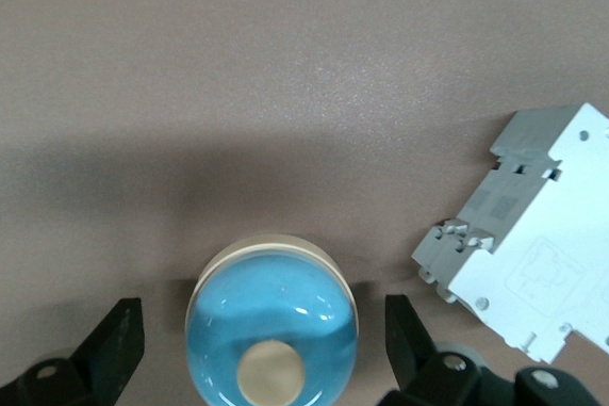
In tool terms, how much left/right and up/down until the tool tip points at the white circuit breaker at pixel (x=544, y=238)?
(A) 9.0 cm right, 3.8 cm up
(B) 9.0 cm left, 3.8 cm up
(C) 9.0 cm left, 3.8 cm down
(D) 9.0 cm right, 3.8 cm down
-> A
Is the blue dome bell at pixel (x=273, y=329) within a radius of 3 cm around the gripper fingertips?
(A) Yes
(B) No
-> B
